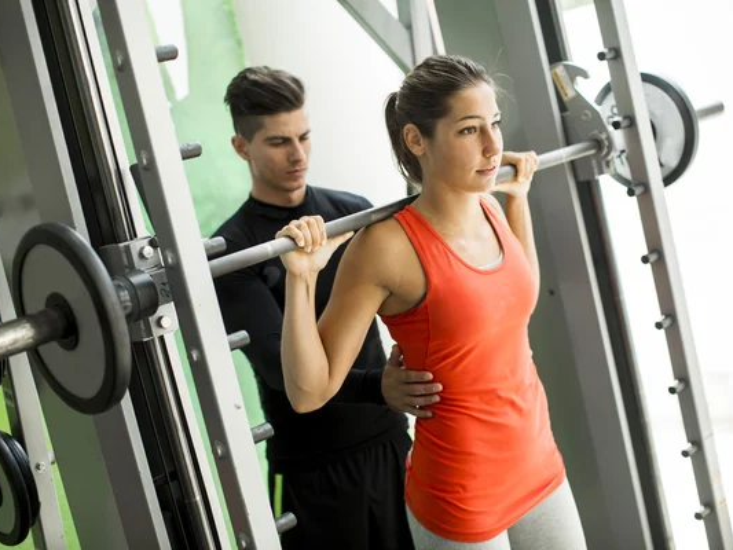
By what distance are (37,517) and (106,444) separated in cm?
47

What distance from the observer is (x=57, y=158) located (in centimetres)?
113

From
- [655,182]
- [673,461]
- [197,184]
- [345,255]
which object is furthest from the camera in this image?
[673,461]

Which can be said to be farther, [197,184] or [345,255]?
[197,184]

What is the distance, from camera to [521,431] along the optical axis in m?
1.44

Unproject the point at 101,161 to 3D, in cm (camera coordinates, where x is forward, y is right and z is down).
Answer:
(121, -36, -15)

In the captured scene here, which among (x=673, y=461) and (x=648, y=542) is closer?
(x=648, y=542)

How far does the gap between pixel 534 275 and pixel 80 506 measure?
2.68 ft

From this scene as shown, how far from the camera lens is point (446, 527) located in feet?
4.57

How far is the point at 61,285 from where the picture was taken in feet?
3.27

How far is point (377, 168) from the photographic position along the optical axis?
289cm

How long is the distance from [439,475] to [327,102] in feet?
5.40

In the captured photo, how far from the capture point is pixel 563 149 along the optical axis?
1753 millimetres

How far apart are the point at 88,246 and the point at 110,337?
0.10 metres

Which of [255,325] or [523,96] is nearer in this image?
[255,325]

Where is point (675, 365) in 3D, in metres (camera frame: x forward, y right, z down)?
(1.92, 0.67, 0.19)

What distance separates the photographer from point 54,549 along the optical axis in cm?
158

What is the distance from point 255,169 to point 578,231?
0.70 meters

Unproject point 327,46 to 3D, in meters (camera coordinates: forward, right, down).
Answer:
(2.79, -0.12, -0.72)

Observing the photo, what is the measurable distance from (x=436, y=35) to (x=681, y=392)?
121 centimetres

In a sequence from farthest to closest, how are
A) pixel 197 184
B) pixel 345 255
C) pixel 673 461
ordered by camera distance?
pixel 673 461
pixel 197 184
pixel 345 255

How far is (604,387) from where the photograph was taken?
1.97m

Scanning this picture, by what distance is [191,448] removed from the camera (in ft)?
4.12
